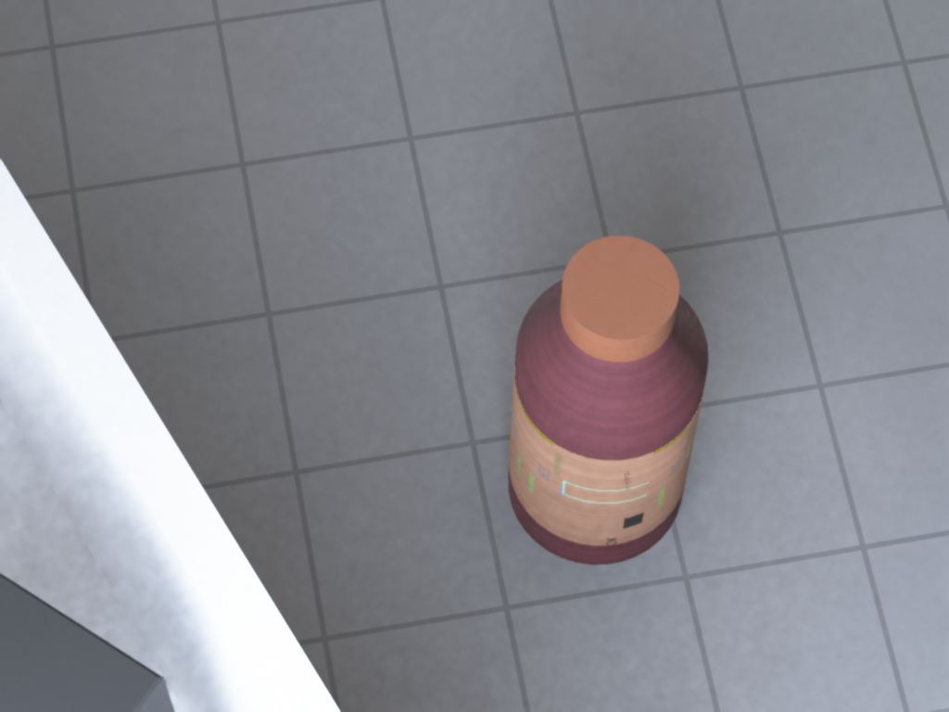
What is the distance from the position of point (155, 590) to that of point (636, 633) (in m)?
0.162

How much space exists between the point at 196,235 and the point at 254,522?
0.097 m

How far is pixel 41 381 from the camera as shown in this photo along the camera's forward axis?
723mm

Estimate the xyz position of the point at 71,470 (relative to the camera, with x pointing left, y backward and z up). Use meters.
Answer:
(0.108, -0.761, -0.031)

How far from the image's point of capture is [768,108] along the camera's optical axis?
0.896 m

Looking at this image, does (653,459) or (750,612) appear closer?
(653,459)

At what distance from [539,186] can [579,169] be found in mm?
14

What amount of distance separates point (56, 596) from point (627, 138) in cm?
22.9

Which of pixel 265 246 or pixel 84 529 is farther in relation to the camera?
pixel 265 246

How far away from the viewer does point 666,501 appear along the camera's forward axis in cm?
80.4

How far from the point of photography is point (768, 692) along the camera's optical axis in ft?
2.660

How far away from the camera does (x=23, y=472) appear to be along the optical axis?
2.738 feet

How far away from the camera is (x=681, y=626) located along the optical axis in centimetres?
81.9

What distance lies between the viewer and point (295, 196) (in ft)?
2.887

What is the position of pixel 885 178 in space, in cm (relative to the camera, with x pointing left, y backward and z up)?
(-12.8, -88.6, 5.5)

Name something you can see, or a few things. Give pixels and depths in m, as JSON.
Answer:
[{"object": "bottle", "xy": [605, 404], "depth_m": 0.742}]

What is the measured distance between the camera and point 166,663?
78.3cm

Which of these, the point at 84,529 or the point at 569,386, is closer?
the point at 569,386
